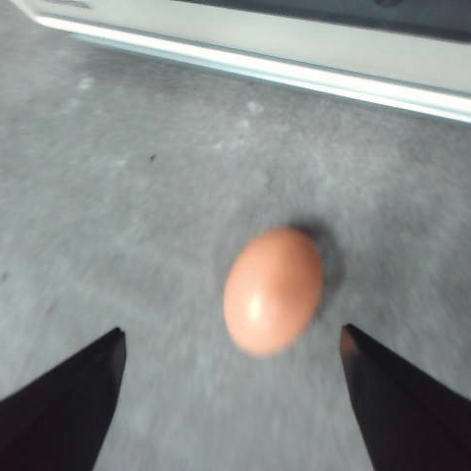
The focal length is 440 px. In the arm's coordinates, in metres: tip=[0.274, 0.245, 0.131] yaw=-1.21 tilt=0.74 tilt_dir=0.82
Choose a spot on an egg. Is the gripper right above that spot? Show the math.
Egg: pixel (274, 287)
Where the gripper would land: (313, 349)
Gap right in the picture ~ -0.008 m
Gap up in the picture ~ 0.025 m
Picture right, in the arm's axes = (cos(yaw), sin(yaw)) = (cos(-1.21), sin(-1.21)) = (0.353, -0.936)
Picture up, in the arm's axes = (-sin(yaw), cos(yaw)) = (0.936, 0.353)
Move = gap right * picture right + gap up * picture up = -0.008 * (0.353, -0.936) + 0.025 * (0.936, 0.353) = (0.021, 0.016) m
Goal = tip + move = (0.274, 0.245) + (0.021, 0.016) = (0.295, 0.261) m
Length of the move = sqrt(0.021**2 + 0.016**2) = 0.026 m
Lined up (within 0.02 m)? 0.026 >= 0.02, so no
